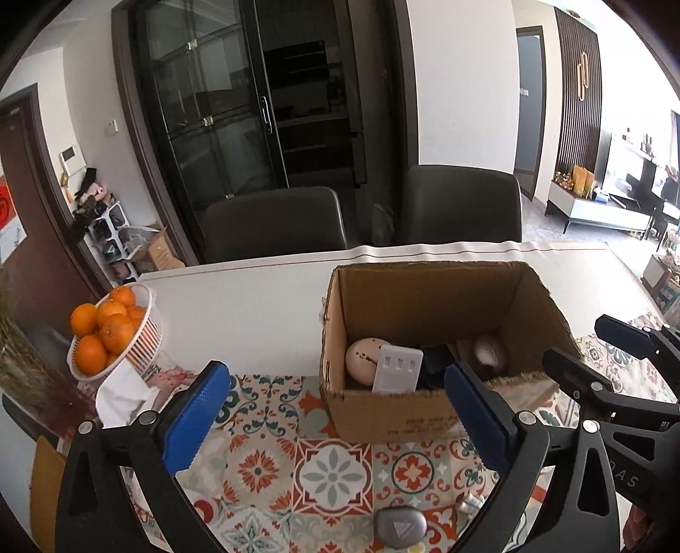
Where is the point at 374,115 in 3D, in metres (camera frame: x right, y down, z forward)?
(0.207, -0.970, 1.214)

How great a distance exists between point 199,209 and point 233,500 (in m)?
1.687

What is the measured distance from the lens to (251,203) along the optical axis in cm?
59.5

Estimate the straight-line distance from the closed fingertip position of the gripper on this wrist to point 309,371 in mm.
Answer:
250

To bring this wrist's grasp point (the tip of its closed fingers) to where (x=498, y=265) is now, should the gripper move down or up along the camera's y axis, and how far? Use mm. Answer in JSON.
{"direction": "up", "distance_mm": 62}

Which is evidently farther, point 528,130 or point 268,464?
point 528,130

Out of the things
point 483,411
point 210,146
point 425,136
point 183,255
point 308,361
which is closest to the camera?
point 483,411

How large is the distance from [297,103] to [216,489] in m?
3.474

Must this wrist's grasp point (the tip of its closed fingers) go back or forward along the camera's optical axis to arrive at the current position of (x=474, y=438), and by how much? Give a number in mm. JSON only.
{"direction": "back", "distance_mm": 55}

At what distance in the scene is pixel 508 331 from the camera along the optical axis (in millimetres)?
300

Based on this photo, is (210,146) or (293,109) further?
(293,109)

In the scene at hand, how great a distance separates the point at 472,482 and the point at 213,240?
73.3cm

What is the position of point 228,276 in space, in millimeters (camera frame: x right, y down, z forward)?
(-246, -30, 557)

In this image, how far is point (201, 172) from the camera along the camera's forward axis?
1.320m

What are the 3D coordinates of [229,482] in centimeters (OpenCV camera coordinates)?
(-13.7, 24.5, 24.4)

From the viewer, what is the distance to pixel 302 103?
2587mm

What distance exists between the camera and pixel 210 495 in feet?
0.746

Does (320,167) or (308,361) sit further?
(320,167)

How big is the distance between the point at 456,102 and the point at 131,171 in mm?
1888

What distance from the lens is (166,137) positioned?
1116mm

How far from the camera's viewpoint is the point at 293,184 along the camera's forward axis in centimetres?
291.0

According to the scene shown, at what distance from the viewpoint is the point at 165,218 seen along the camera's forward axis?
1393 millimetres

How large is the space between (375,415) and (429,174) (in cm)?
66.1

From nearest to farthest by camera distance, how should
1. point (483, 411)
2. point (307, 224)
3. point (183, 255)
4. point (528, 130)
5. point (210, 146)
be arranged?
point (483, 411), point (307, 224), point (210, 146), point (183, 255), point (528, 130)

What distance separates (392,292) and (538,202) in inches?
118.86

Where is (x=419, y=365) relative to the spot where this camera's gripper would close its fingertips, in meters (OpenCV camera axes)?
(0.090, 0.049, 0.139)

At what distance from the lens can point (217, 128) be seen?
1139 mm
